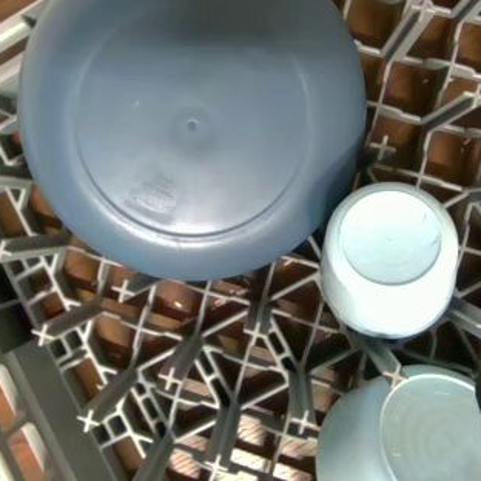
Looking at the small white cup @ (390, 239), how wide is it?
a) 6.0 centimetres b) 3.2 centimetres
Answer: a) 6.0 centimetres
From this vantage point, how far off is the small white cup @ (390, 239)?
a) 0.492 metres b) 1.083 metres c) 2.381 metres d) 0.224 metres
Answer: d) 0.224 metres
